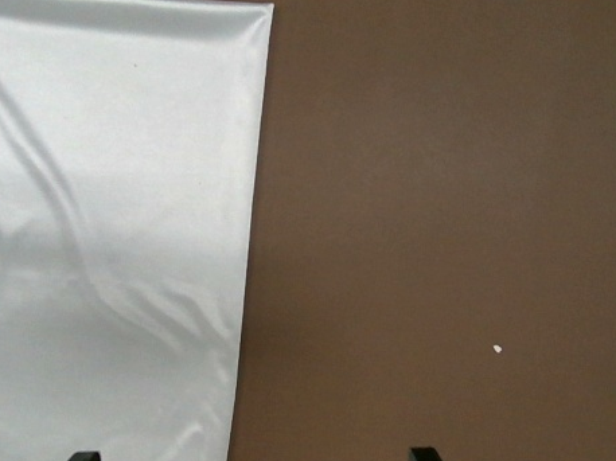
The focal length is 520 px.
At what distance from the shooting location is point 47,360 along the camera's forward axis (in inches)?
24.14

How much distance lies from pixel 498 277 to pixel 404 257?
11.0 cm

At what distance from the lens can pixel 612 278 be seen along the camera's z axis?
59.5 centimetres

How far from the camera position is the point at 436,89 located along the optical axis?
0.585 metres

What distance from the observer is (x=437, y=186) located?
0.592 m

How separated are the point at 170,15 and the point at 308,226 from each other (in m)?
0.278

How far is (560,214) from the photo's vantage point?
591 mm

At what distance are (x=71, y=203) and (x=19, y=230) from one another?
72 millimetres

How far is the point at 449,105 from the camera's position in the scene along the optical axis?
586mm

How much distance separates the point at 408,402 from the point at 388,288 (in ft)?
0.462

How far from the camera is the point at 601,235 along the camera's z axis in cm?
59.2

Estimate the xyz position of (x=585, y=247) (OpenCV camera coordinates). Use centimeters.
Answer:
(31.3, 2.0, 59.3)

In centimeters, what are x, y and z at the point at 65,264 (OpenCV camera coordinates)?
(-28.7, 4.0, 60.4)

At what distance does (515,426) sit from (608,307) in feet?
0.575

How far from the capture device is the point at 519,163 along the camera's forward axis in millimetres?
588

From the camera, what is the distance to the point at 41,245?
1.977 ft

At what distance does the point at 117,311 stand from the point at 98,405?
0.123m

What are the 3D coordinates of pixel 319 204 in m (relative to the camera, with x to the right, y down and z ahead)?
(0.013, -0.028, 0.596)
